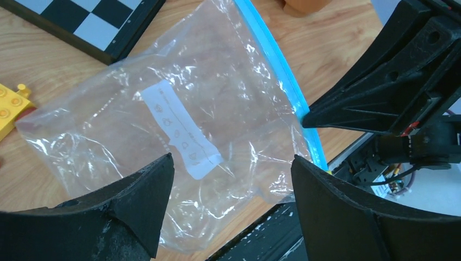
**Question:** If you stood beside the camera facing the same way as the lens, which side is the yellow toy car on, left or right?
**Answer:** left

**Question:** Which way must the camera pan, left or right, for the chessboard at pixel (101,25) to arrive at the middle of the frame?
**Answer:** left

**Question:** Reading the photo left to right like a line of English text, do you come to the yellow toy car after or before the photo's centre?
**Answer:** before

